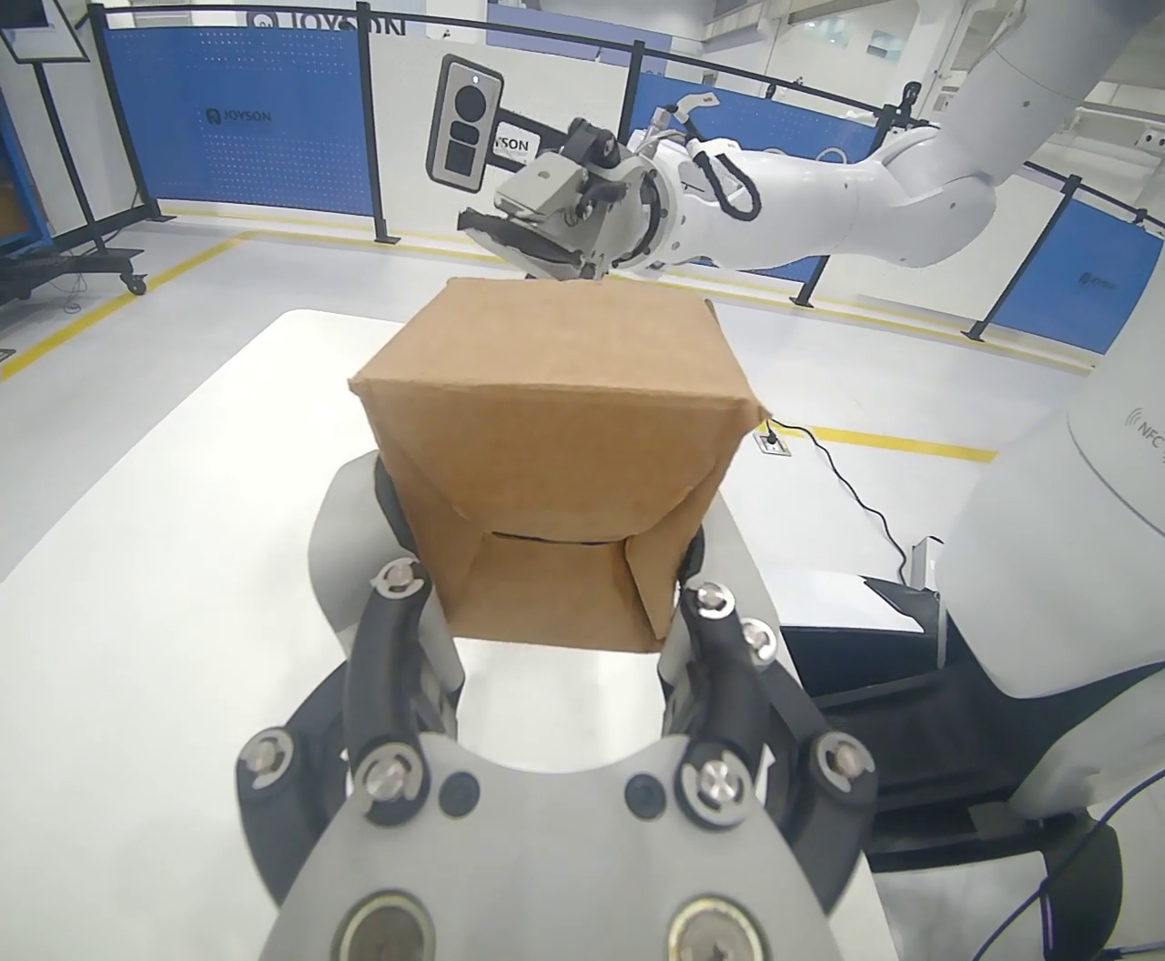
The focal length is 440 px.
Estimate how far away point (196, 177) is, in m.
2.548
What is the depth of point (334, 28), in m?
2.065
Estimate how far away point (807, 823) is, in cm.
6.2
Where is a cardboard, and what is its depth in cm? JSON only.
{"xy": [560, 431], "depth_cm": 8.2}
